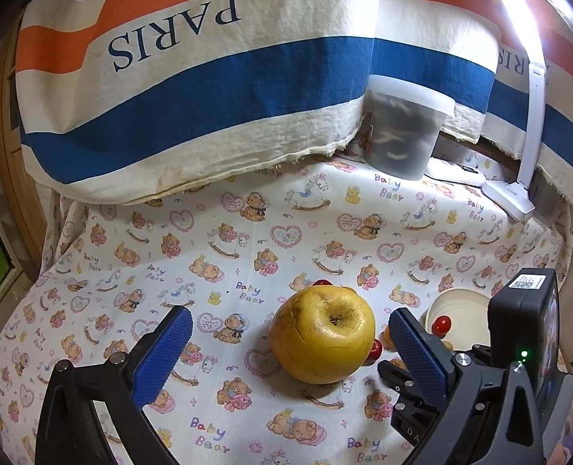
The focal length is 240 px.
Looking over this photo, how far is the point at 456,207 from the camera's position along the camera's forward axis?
22.7cm

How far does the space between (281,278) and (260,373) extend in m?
0.125

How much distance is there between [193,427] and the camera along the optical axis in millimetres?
132

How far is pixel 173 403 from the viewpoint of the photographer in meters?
0.146

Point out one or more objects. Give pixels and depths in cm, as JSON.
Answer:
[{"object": "yellow apple", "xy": [322, 338], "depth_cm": 15.4}]

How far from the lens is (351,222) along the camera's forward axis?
0.256m

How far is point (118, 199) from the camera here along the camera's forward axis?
0.190 meters

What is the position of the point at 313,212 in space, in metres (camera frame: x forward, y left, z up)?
(0.253, -0.030, 0.022)

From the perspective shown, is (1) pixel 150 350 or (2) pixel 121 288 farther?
(2) pixel 121 288

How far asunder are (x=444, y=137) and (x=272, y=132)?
293mm

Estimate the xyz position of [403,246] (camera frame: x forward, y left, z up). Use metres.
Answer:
(0.268, -0.147, -0.017)

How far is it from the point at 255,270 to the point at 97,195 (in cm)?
20.8

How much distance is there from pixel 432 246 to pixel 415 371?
0.777 feet

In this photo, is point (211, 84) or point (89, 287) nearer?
point (211, 84)

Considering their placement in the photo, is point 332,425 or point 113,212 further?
point 113,212

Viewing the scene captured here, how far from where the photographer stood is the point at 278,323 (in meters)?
0.178

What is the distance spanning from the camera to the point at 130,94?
15.0 cm

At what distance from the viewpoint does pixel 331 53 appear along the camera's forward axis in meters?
0.148
